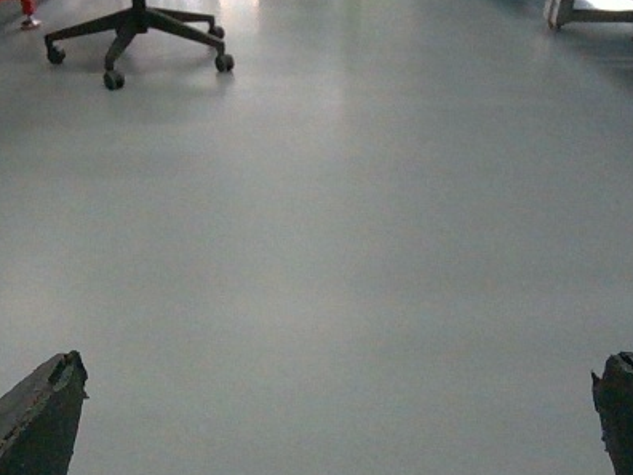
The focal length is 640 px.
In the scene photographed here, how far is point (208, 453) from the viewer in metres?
0.796

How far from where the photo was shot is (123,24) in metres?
2.051

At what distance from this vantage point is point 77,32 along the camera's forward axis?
2.091 meters

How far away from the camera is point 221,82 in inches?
78.53

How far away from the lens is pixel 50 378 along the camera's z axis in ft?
0.292

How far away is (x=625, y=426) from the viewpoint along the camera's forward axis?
3.71 inches

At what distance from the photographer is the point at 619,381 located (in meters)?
0.096

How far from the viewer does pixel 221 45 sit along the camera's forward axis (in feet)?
6.778
